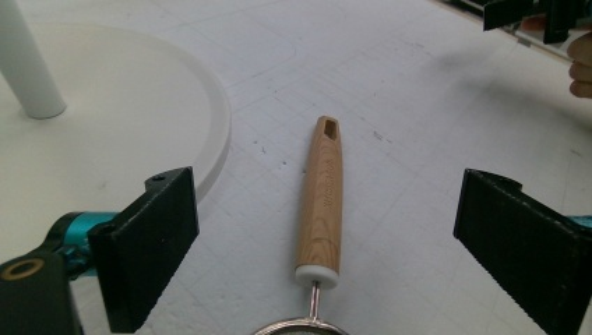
the wooden handle aperture needed (metres): 0.021
